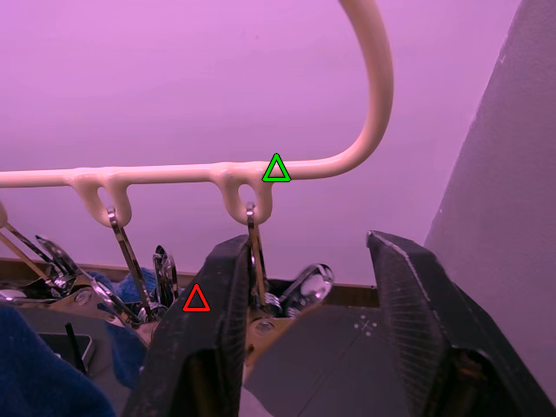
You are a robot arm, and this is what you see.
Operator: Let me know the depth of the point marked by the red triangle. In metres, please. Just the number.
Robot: 0.070
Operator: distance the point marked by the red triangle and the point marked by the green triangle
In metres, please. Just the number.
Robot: 0.061
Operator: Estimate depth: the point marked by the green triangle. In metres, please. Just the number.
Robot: 0.119
